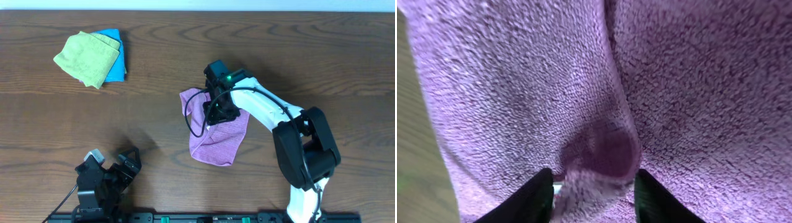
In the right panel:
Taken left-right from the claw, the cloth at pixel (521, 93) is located 1.5in left.
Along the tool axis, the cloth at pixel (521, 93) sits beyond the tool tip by 1.3in.
